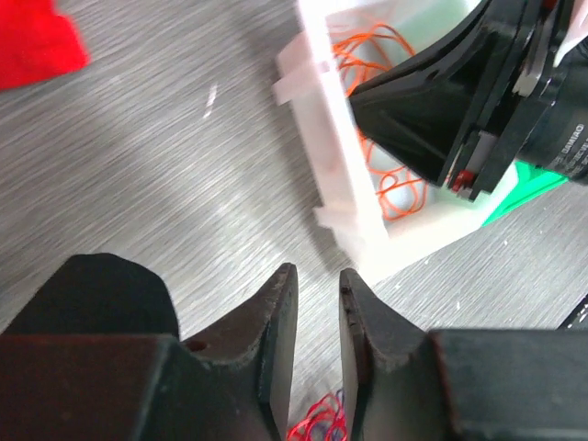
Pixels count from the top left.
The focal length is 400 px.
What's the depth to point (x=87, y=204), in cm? around 24.5 cm
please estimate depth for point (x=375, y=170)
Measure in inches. around 11.9 in
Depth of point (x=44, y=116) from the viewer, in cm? around 23.3 cm
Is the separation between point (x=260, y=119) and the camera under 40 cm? yes
